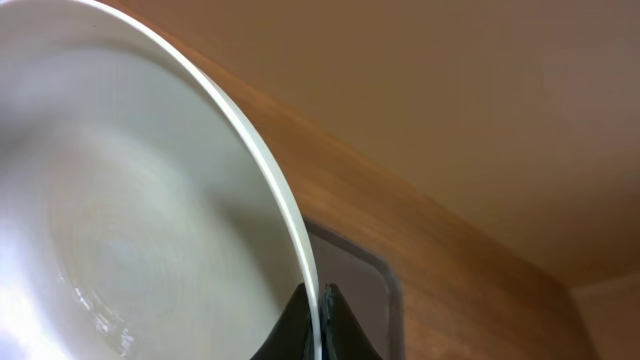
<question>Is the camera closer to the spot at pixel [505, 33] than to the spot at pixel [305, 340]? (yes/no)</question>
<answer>No</answer>
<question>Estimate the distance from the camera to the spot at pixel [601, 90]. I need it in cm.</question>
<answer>48.9 cm</answer>
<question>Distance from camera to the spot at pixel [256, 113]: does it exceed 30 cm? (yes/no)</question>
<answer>Yes</answer>
